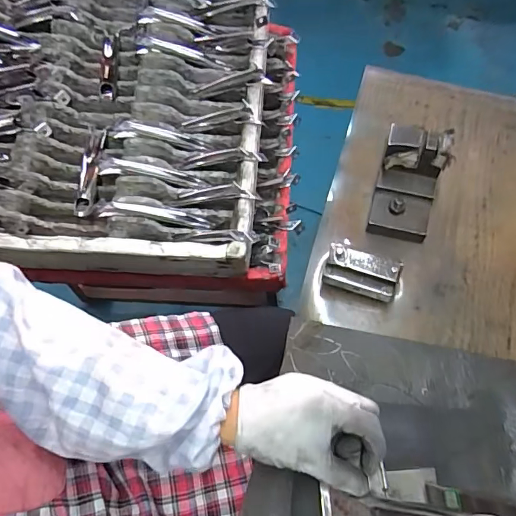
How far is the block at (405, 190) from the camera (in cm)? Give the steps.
Opposite edges: (424, 127), (395, 237)
Actual size ≈ 11.9 cm
Size in pixels = √((424 − 395)² + (237 − 127)²) = 114 px
Focal length ≈ 440 px
Distance = focal length × actual size / size in pixels = 440 × 11.9 / 114 = 45.9 cm
